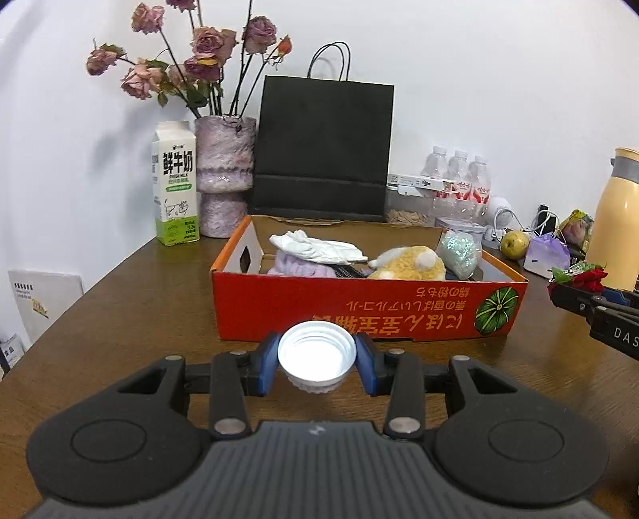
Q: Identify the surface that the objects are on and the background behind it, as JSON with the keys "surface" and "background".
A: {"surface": "dark brown wood-look table with a curved edge", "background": "plain white wall"}
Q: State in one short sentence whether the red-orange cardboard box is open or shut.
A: The box is open at the top.
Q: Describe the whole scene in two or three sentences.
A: A black gripper with blue tips holds a round white cap in front of a shallow red-orange cardboard box containing soft items, including a yellow and white plush-like object. Behind the box are a black paper bag, a vase of dusky pink flowers, a green and white carton and some clear bottles. On the right are a pale yellow jug, a red artificial-looking rose and various small items.
Q: Need the closer of the white bottle cap at [316, 356] and the orange cardboard box at [360, 310] to the camera.
A: The white bottle cap
Q: Let me know the depth of the black paper bag at [324, 148]. I need it in cm.
A: 52.4 centimetres
